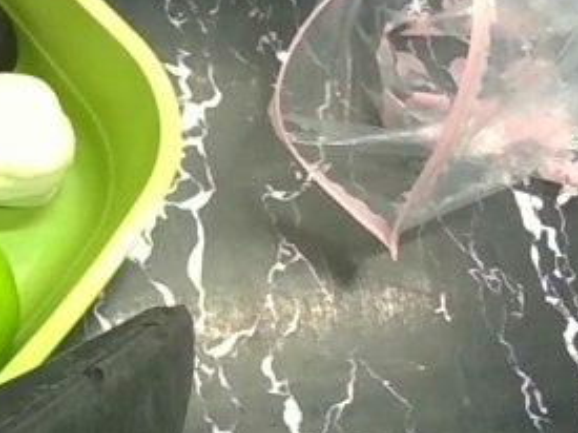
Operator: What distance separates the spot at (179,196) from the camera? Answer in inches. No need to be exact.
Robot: 19 inches.
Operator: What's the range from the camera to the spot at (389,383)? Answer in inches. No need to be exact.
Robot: 18 inches.
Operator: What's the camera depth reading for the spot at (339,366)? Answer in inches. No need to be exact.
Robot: 18 inches.
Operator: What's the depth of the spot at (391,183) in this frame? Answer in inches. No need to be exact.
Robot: 20 inches.
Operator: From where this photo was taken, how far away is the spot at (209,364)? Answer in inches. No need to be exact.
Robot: 18 inches.
